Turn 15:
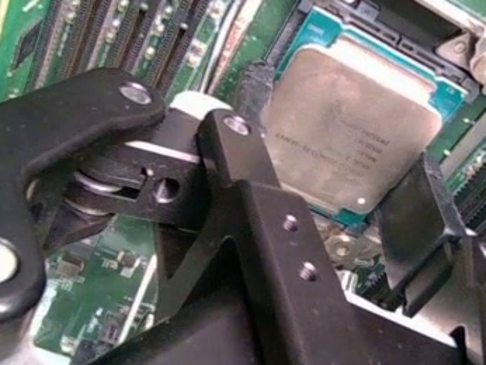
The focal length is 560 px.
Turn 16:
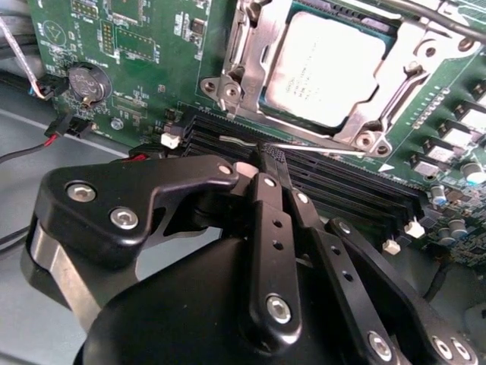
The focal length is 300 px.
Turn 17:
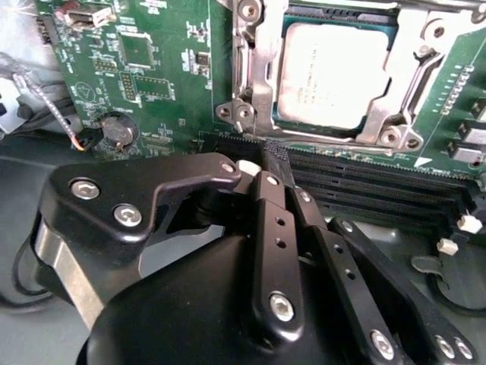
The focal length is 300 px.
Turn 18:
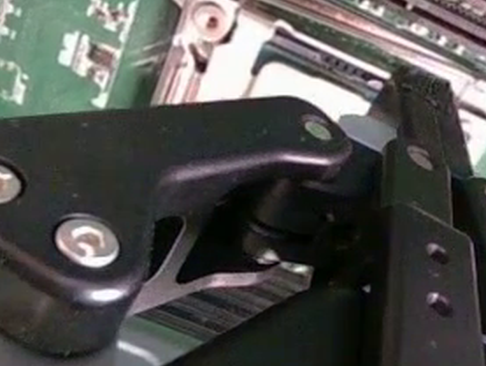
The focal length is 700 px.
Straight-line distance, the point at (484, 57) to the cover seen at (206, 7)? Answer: approx. 6.9 centimetres
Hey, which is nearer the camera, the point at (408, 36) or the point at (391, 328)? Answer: the point at (391, 328)
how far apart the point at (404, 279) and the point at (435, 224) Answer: approx. 1.8 centimetres
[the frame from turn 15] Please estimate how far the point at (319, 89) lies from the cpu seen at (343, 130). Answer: approx. 1.4 centimetres
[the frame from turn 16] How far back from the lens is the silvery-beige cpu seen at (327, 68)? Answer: approx. 12.5 centimetres
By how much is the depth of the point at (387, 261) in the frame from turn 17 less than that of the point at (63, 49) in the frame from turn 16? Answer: 4.8 centimetres
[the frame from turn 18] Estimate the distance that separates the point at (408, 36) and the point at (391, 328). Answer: approx. 10.8 centimetres
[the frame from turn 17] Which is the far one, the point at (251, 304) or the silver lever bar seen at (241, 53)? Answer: the silver lever bar seen at (241, 53)
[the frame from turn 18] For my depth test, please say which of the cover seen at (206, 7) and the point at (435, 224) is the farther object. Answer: the cover seen at (206, 7)
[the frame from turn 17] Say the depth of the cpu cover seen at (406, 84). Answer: approx. 12.1 centimetres
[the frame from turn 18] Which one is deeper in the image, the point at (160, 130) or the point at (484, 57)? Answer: the point at (484, 57)
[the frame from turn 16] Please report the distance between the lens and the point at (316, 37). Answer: approx. 11.8 centimetres
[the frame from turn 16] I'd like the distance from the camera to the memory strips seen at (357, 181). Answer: approx. 16.9 centimetres
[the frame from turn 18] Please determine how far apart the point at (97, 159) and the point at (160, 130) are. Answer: approx. 1.2 centimetres
